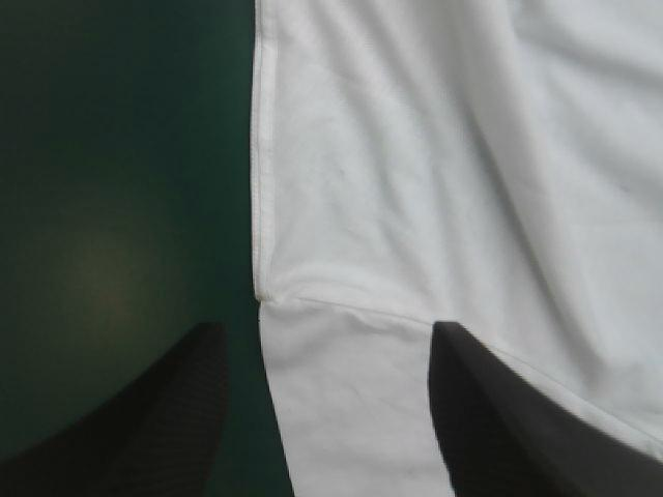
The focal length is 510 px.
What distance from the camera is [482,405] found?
0.285ft

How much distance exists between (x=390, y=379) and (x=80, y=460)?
0.653 feet

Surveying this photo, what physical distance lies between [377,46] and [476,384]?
0.178m

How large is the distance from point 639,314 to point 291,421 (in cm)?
17.5

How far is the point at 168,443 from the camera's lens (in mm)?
81

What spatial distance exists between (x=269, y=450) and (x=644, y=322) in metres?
0.191

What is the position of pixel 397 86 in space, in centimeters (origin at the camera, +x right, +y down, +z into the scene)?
(3.2, -6.2, 23.3)

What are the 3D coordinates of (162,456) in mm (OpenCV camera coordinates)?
(-25, 35, 78)

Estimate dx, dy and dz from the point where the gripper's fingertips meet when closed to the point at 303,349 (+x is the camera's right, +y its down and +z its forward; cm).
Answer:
(-1.3, 2.9, 12.7)

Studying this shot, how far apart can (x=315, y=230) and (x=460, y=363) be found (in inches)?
5.89

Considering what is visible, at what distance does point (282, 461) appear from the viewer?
0.253 m

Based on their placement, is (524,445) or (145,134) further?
(145,134)

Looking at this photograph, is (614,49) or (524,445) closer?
(524,445)

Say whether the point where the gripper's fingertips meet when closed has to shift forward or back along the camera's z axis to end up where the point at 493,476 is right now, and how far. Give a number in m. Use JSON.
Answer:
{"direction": "back", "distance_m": 0.039}

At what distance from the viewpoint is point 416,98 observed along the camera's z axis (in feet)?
0.765

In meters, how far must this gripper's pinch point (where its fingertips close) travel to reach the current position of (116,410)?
0.053

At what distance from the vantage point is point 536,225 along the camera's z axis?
240mm

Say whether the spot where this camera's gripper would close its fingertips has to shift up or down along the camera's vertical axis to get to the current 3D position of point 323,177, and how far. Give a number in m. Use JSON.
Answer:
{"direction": "up", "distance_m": 0.053}

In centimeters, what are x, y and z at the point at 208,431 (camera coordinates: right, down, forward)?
(-2.4, 4.2, 10.4)

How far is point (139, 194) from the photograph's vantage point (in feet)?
0.782

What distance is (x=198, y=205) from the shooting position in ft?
0.786

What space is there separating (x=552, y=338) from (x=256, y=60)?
191mm

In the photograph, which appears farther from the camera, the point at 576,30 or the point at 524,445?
the point at 576,30

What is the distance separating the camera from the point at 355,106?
23.5cm

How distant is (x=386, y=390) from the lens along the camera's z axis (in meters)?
0.250
